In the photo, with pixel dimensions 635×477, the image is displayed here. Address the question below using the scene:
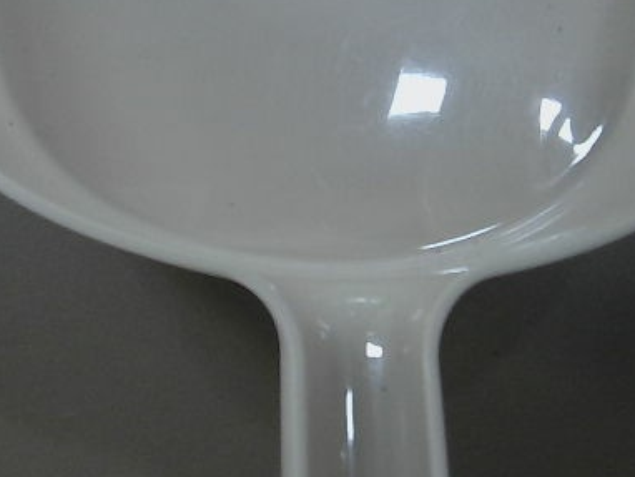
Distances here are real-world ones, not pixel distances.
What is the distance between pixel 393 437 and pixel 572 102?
0.406ft

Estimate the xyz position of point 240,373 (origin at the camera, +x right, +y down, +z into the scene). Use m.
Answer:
(-0.023, 0.040, 0.230)

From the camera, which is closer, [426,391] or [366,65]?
[426,391]

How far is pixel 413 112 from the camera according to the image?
22.2 cm

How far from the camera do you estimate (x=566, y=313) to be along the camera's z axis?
0.234m

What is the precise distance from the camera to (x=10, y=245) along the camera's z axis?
0.777 feet

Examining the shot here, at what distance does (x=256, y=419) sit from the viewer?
22.8 centimetres

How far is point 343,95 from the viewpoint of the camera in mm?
222

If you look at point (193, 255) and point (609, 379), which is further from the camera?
point (609, 379)

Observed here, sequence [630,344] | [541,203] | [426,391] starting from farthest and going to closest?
[630,344] > [541,203] > [426,391]

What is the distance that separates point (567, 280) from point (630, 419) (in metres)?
0.045

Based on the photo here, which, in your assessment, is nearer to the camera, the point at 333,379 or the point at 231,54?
the point at 333,379

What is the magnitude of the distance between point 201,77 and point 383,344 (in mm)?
108

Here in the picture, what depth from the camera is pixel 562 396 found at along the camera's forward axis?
0.230 meters

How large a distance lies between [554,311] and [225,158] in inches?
4.27

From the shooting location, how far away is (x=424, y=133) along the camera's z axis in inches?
8.69

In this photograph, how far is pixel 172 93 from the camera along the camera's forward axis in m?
0.216

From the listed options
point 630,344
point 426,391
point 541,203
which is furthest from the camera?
point 630,344

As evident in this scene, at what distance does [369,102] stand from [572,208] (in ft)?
0.209

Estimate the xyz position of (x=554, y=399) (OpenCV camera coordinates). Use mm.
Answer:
(70, 48, 230)

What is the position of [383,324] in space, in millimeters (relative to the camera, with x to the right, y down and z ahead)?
(13, 17, 148)

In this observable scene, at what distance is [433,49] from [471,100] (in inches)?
0.75

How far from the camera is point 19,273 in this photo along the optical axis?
236mm
